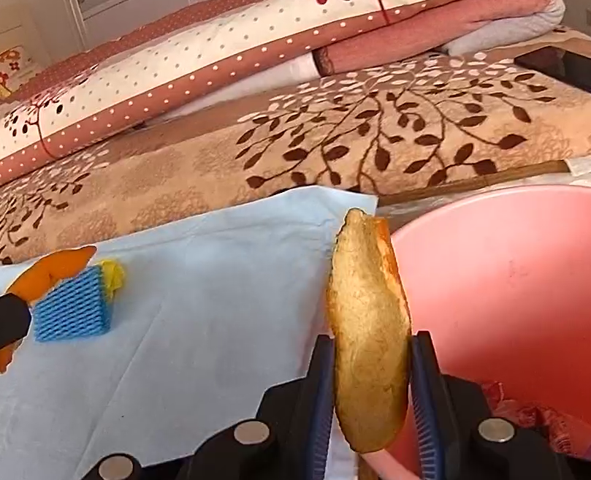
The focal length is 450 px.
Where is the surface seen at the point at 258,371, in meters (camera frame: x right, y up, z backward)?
(-0.024, -0.078, -0.260)

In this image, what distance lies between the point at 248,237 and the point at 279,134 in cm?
18.2

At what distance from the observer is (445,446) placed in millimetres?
74

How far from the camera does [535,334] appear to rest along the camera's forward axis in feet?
1.012

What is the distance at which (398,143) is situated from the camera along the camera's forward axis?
0.424 metres

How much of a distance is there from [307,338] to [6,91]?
207.3 cm

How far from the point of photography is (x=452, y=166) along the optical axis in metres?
0.399

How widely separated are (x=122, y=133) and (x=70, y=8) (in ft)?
8.196

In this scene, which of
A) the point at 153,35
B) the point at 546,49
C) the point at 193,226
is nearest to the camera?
the point at 193,226

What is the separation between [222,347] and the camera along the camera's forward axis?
28.7 cm

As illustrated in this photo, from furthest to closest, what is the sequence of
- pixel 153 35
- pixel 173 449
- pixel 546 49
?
pixel 153 35 > pixel 546 49 > pixel 173 449

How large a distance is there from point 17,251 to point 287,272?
1.430ft

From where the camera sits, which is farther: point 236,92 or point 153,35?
point 153,35

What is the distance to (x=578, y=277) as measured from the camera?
268 millimetres

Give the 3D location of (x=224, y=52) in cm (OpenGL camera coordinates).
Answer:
(-10.9, 26.4, -60.0)

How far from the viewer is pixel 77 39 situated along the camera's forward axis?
254.9cm

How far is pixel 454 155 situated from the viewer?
40.2cm

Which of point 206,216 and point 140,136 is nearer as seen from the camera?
point 206,216

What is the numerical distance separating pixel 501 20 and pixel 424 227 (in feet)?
1.550

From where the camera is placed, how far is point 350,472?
0.190m

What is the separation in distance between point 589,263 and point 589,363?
0.295 feet

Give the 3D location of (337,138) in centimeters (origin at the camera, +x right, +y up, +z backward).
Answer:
(4.2, 10.5, -45.8)
